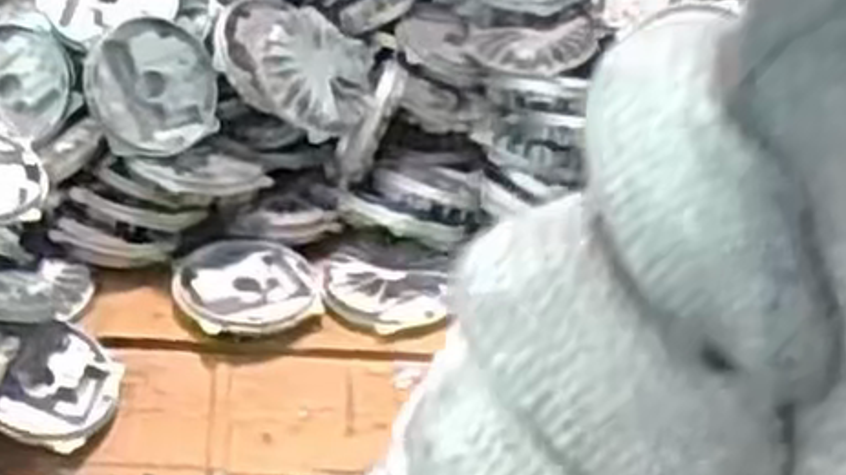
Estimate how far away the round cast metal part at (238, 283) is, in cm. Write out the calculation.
Edges: (170, 290), (323, 291)
Actual size: about 11.8 cm
Apparent size = sqrt((323 - 170)^2 + (291 - 290)^2) = 153 px
Focal length: about 1360 px
Depth = focal length * actual size / apparent size = 1360 * 11.8 / 153 = 104.9 cm
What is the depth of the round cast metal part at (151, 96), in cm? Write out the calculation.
Edges: (150, 17), (150, 158)
Actual size: about 11.3 cm
Apparent size = 158 - 17 = 141 px
Depth = focal length * actual size / apparent size = 1360 * 11.3 / 141 = 109.0 cm
